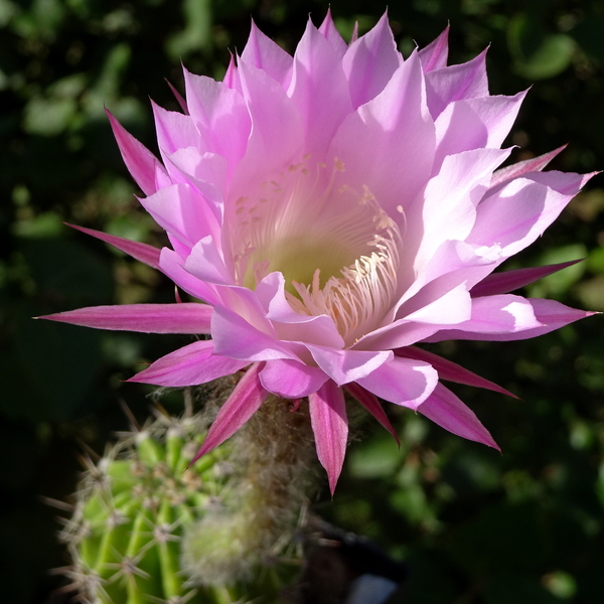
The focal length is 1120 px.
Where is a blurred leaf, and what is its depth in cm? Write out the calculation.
Pixel: (538, 48)
Edge pixels: (509, 26), (565, 68)
Apparent size = √((565 − 509)² + (68 − 26)²) = 70 px
Actual size ≈ 3.0 cm
Depth = focal length × actual size / apparent size = 1120 × 3.0 / 70 = 48.0 cm
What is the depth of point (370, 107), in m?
0.34
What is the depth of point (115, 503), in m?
0.42
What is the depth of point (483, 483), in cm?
51.2
